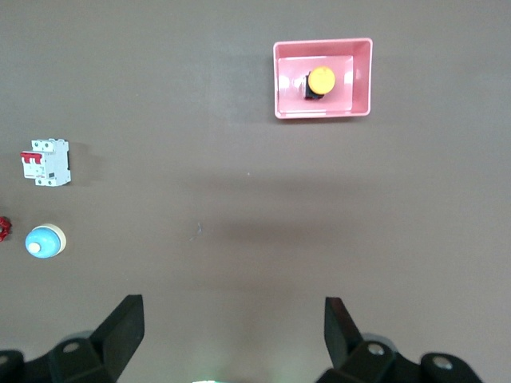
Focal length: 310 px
1. What translation, sideways and vertical only, points the jaws at the yellow button at (322, 77)? Tell me briefly.
Jog 107 millimeters right and 192 millimeters up.
